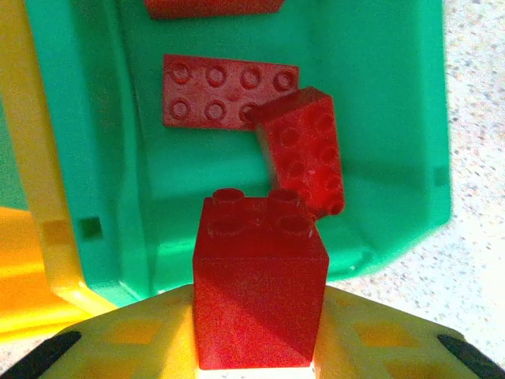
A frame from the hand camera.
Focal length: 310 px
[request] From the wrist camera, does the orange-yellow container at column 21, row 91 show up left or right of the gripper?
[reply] left
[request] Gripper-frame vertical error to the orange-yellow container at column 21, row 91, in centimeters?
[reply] up: 6.0
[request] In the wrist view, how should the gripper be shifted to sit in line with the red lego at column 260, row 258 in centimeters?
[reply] right: 0.1, up: 2.7
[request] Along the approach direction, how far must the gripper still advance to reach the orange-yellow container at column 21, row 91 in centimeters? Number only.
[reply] 1.3
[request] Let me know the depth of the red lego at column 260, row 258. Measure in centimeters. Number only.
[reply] 7.0
